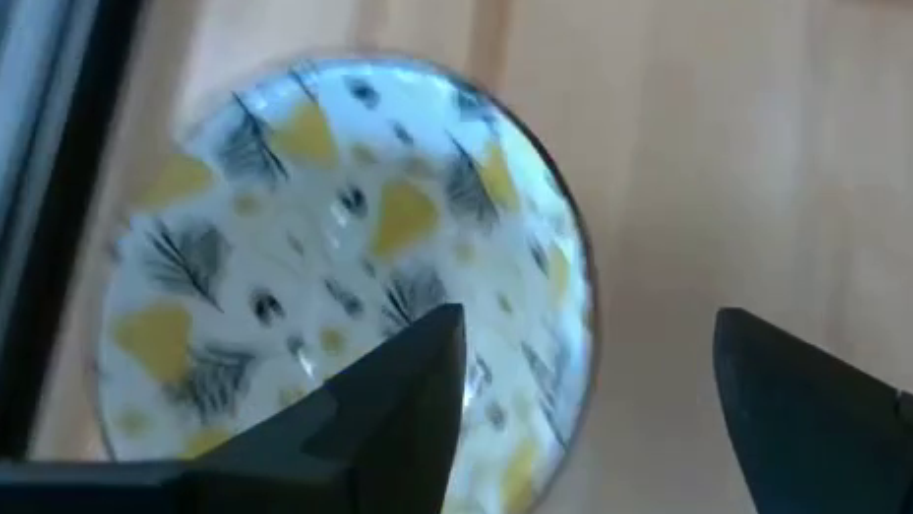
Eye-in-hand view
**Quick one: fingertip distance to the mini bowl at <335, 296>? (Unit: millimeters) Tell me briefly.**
The mini bowl at <335, 296> lies roughly 101mm from the fingertips.

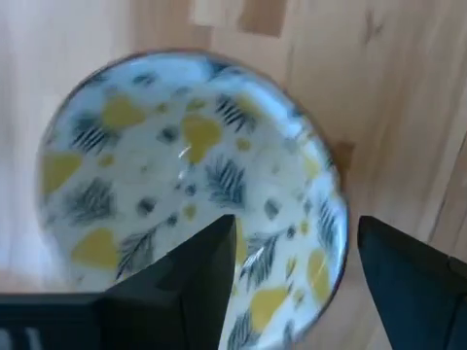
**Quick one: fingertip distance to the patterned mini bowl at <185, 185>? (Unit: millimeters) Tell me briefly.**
The patterned mini bowl at <185, 185> lies roughly 74mm from the fingertips.

